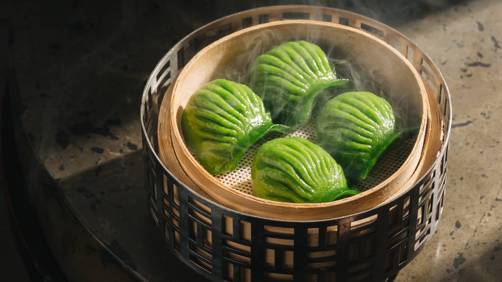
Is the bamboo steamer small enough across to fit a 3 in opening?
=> No.
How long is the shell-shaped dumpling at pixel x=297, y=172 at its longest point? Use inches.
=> Roughly 2.4 in.
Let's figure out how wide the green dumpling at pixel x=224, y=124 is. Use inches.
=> Roughly 2.0 in.
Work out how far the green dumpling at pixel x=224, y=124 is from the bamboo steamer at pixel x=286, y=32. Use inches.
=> Roughly 3.5 in.
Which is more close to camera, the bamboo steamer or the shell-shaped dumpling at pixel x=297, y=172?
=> The shell-shaped dumpling.
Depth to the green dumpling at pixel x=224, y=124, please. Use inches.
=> Roughly 21.5 in.
